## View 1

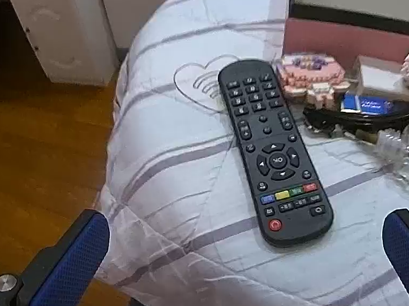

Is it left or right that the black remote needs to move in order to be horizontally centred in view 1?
Left
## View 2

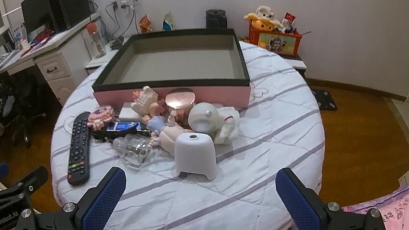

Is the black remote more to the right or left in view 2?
Left
